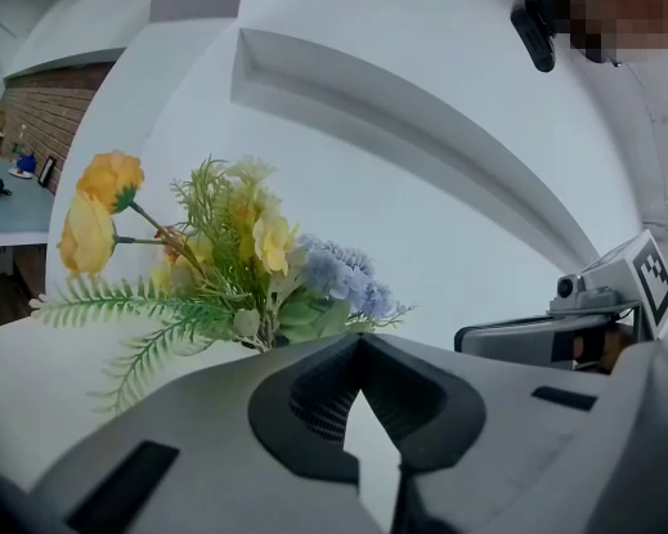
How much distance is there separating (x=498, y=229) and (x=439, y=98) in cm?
50.8

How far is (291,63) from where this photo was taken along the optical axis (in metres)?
0.372

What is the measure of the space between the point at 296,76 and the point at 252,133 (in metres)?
0.229

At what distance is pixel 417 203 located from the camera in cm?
51.9

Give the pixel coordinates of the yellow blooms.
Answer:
(272, 245)

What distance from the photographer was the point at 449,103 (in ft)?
1.068

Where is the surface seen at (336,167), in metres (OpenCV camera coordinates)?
(0.003, -0.270, 0.488)

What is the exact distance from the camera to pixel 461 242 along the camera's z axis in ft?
1.796

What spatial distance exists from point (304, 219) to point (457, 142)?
52.4 centimetres

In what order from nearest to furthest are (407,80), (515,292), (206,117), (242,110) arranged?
(407,80) < (206,117) < (242,110) < (515,292)

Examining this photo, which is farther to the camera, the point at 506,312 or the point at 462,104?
the point at 506,312

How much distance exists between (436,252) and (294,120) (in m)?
0.583

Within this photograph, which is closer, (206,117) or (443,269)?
(206,117)

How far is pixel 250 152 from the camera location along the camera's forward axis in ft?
1.525

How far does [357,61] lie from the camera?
12.08 inches

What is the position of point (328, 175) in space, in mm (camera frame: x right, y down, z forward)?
(-18, -247, 490)

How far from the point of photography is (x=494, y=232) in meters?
0.553

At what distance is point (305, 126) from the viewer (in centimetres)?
46.3
